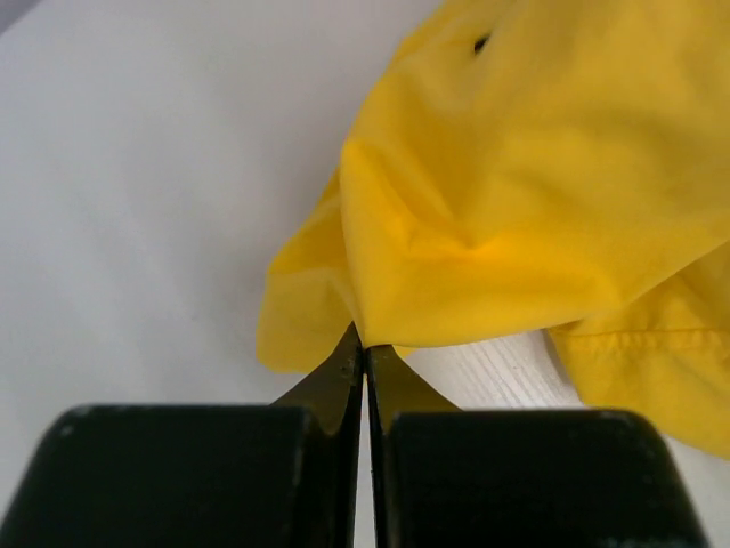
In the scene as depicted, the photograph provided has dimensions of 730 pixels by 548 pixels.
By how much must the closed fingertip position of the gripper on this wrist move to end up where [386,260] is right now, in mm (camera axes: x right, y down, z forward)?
(8, -21, 5)

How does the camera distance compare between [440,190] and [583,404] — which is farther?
[583,404]

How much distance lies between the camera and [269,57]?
0.26m

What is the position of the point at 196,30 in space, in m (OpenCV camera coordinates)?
(-0.101, -0.142, 0.269)

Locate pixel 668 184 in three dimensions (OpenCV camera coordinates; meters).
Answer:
(0.108, -0.031, 0.162)

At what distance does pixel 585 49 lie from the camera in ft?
0.54

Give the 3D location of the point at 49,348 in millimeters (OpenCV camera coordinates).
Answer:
(-193, 48, 273)

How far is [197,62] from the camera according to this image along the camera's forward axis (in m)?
0.27

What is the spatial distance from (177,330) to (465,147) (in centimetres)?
19.0

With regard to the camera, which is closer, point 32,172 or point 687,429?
point 687,429

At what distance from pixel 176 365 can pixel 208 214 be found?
0.09 metres

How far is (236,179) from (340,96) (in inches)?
2.95

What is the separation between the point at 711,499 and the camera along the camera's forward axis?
8.55 inches

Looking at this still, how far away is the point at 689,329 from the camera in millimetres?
185

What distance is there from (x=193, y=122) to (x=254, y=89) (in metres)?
0.04

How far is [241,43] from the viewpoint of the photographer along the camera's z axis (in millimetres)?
264

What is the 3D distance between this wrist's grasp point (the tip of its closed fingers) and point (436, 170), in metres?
0.07

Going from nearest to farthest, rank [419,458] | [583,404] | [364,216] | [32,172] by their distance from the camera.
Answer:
[419,458] → [364,216] → [583,404] → [32,172]

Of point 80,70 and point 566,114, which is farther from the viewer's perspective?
point 80,70

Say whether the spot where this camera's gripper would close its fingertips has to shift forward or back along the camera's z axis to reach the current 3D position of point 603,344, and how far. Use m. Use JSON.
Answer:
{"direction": "forward", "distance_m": 0.047}

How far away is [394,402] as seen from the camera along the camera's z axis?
0.277ft

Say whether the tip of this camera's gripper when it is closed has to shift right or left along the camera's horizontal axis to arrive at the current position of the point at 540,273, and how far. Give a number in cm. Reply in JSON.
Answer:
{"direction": "right", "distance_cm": 6.3}

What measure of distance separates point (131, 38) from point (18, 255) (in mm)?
150

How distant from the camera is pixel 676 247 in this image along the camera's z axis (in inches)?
6.34

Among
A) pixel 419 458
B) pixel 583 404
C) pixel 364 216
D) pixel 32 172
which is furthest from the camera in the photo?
pixel 32 172

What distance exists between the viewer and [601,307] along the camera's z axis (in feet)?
0.54

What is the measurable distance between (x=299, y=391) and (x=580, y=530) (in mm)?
68
